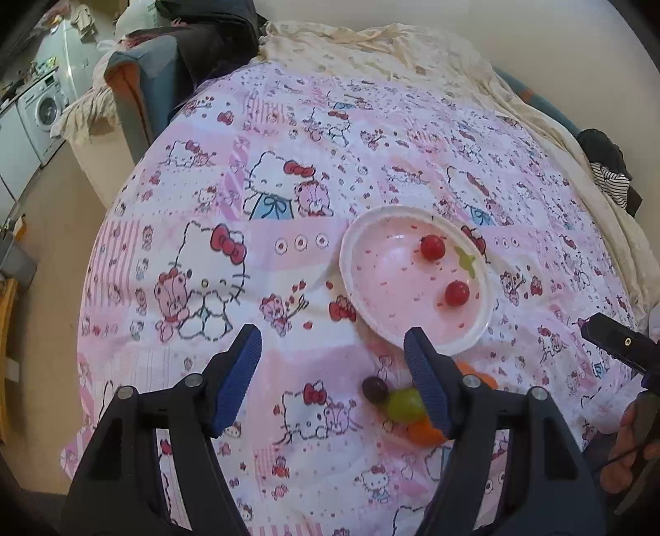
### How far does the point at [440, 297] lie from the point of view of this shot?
287 millimetres

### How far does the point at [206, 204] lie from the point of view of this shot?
259 millimetres

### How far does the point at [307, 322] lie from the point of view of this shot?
237 millimetres

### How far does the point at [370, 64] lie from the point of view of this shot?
777 millimetres

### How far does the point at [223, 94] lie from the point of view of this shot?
339 millimetres

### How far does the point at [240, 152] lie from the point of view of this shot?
320 millimetres

